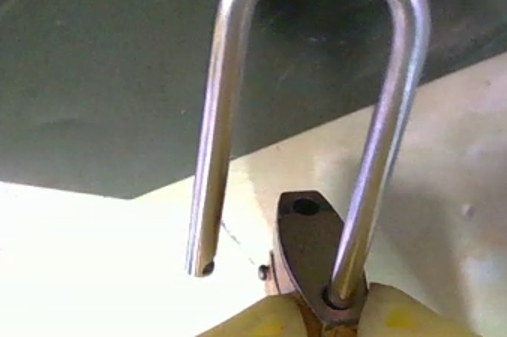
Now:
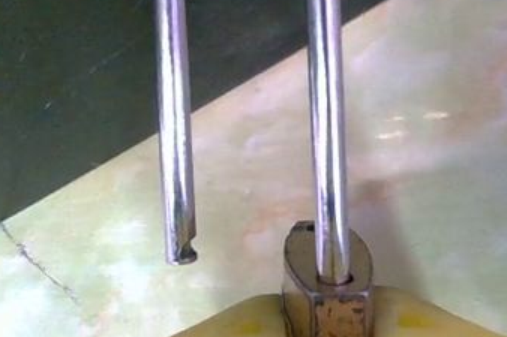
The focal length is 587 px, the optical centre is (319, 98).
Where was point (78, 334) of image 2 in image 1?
hidden
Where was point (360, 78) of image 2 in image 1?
out of view
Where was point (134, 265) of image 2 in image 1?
hidden
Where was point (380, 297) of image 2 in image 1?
on the gripper
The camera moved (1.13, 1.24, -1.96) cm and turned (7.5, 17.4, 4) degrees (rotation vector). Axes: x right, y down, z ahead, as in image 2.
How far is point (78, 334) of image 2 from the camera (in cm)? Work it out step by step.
Match in image 1: hidden, so can't triangulate
Depth by eye ~ 12.8 cm
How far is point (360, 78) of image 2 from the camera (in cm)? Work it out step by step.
Match in image 1: out of view, so can't triangulate
Depth by eye ~ 12.0 cm
